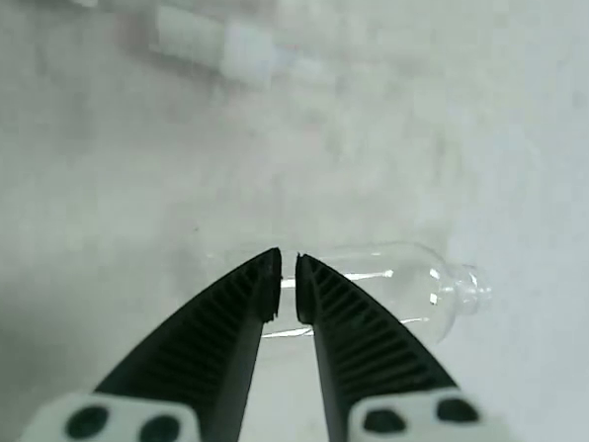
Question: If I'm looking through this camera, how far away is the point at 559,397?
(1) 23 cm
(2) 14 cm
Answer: 1

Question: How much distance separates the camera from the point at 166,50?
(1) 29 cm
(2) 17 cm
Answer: 2

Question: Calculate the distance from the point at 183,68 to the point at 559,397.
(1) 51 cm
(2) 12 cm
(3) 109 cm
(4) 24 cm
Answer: 4

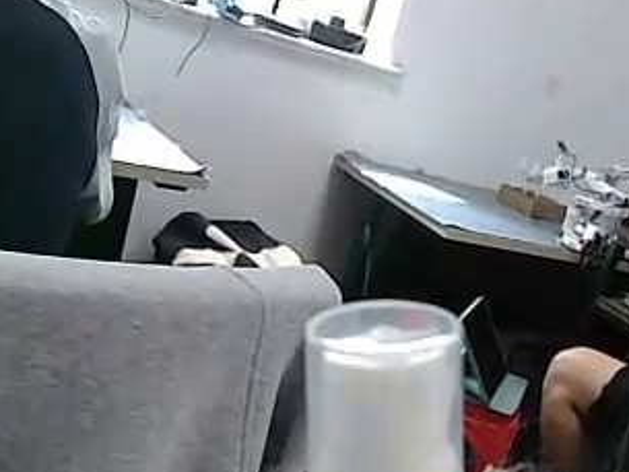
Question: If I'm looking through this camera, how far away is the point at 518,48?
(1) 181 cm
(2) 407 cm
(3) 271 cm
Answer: 3

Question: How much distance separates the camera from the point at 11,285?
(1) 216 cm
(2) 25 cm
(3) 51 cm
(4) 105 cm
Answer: 3

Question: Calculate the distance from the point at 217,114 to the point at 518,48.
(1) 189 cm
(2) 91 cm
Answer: 2

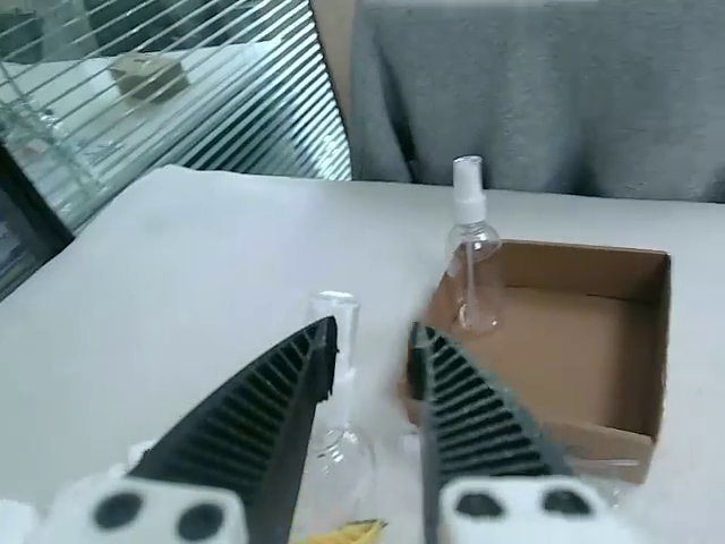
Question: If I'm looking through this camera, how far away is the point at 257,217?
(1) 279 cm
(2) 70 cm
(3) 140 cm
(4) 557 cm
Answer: 2

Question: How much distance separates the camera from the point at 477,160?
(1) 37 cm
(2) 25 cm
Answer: 1

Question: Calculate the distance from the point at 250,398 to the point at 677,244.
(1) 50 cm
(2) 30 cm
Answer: 1

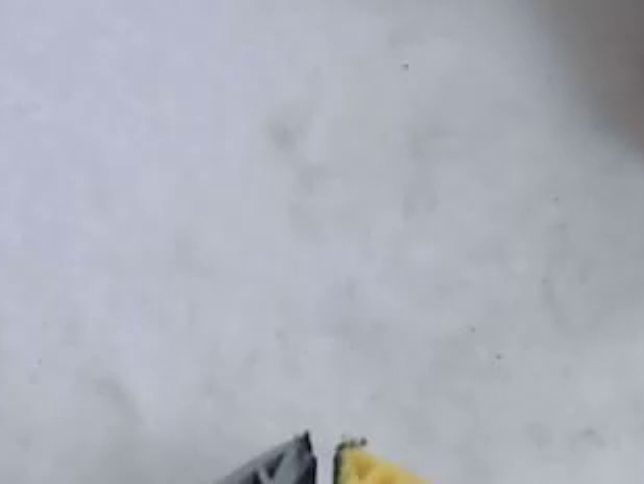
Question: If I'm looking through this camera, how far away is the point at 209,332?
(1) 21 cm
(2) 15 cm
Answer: 1

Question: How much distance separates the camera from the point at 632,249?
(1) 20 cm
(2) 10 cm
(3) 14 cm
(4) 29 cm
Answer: 1

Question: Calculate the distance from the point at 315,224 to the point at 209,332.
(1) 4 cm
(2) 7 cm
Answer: 1

